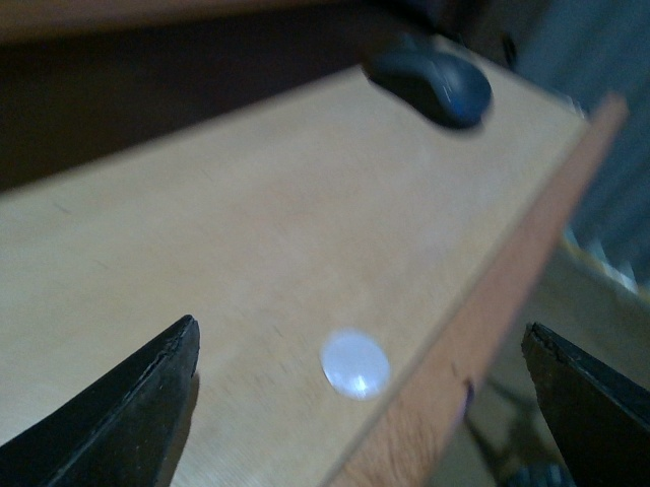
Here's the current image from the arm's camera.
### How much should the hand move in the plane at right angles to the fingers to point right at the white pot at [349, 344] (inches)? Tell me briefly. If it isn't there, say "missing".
missing

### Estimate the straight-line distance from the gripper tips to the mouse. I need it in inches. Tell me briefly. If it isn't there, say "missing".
9.6in.

